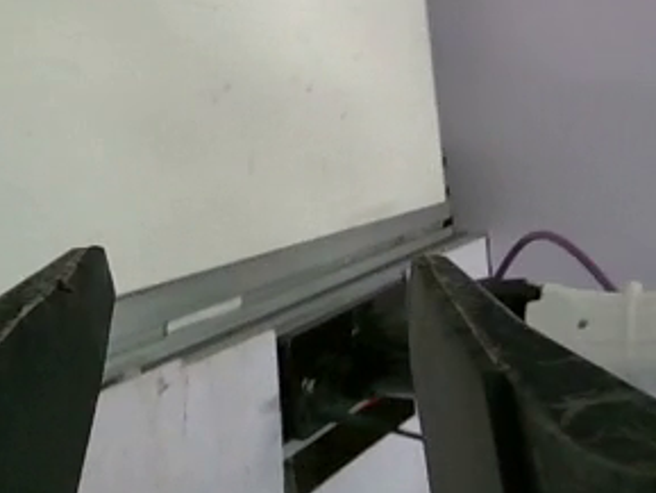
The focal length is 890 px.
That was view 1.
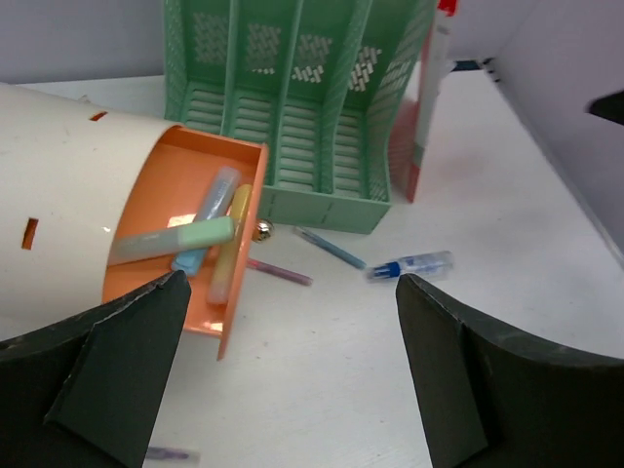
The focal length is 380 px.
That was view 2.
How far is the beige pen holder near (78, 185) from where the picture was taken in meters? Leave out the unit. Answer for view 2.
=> 0.271
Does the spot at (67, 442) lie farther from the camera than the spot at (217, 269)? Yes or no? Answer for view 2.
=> no
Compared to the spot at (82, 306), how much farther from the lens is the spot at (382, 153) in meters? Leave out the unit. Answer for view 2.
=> 0.308
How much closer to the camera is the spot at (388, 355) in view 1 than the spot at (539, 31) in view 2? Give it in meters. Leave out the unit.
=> 0.154
